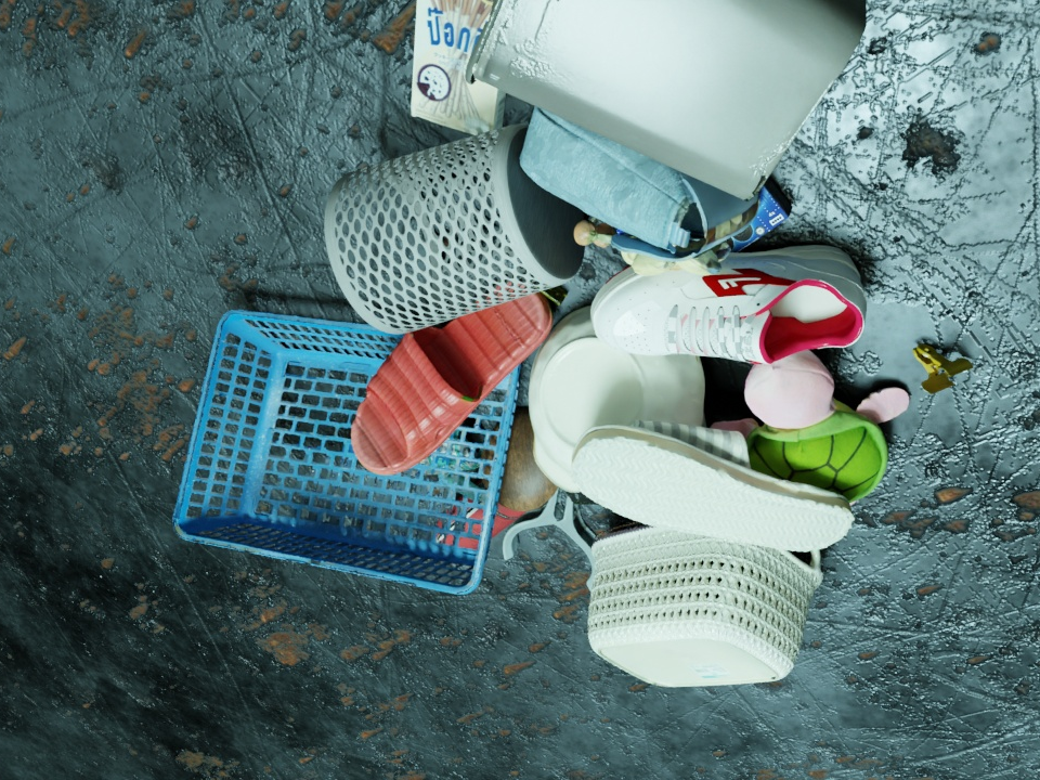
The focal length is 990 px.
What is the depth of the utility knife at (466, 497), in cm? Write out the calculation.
Edges: (446, 512), (489, 480)
Actual size across the line of sight ≈ 6.1 cm
Apparent size = sqrt((489 - 446)^2 + (512 - 480)^2) = 54 px
Distance from the camera = focal length * actual size / apparent size = 990 * 6.1 / 54 = 111.8 cm
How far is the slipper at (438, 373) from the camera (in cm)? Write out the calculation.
Edges: (536, 293), (365, 467)
Actual size across the line of sight ≈ 24.0 cm
Apparent size = sqrt((536 - 365)^2 + (467 - 293)^2) = 244 px
Distance from the camera = focal length * actual size / apparent size = 990 * 24.0 / 244 = 97.4 cm
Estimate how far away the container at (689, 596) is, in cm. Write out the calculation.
Edges: (586, 583), (820, 583)
Actual size across the line of sight ≈ 24.6 cm
Apparent size = 820 - 586 = 234 px
Distance from the camera = focal length * actual size / apparent size = 990 * 24.6 / 234 = 104.1 cm
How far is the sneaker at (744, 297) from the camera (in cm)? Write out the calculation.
Edges: (593, 330), (866, 295)
Actual size across the line of sight ≈ 23.5 cm
Apparent size = sqrt((866 - 593)^2 + (330 - 295)^2) = 275 px
Distance from the camera = focal length * actual size / apparent size = 990 * 23.5 / 275 = 84.6 cm
